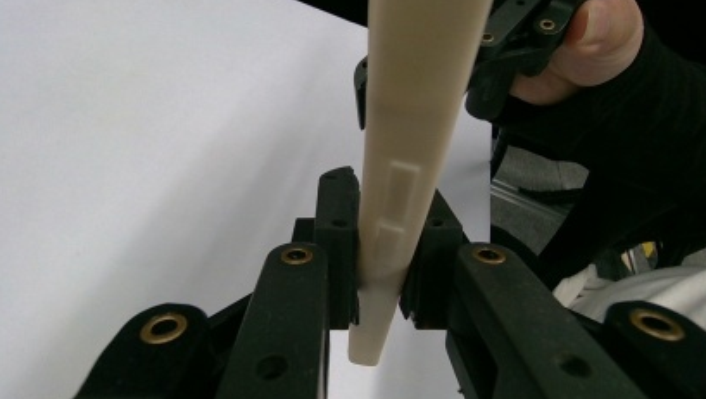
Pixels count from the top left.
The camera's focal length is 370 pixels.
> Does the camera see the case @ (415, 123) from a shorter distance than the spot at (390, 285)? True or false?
True.
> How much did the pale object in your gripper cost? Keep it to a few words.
I can't tell its price
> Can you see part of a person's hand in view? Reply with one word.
Yes
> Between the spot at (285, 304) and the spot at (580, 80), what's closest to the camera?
The spot at (285, 304).
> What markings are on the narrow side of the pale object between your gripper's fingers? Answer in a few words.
Two faint rectangular outlines
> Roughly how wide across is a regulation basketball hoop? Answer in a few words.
About 46 centimetres
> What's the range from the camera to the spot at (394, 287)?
9.2 cm.
